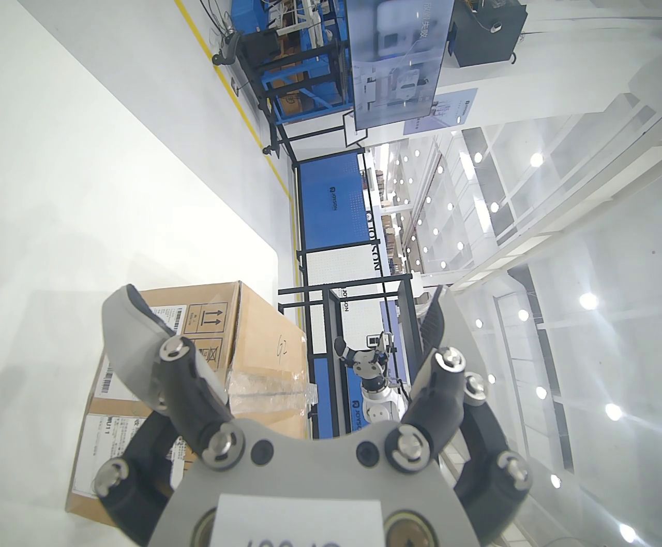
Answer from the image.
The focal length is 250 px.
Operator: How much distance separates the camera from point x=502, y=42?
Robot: Approximately 2.57 meters
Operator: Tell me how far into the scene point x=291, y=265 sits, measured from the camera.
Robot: Approximately 3.17 meters
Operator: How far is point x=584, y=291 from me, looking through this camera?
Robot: Approximately 3.41 meters
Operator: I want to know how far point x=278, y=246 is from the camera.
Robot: Approximately 2.78 meters
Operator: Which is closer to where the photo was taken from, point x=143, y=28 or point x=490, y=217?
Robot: Point x=143, y=28
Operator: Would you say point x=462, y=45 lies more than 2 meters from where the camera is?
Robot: Yes
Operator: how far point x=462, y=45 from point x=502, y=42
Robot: Approximately 0.45 meters
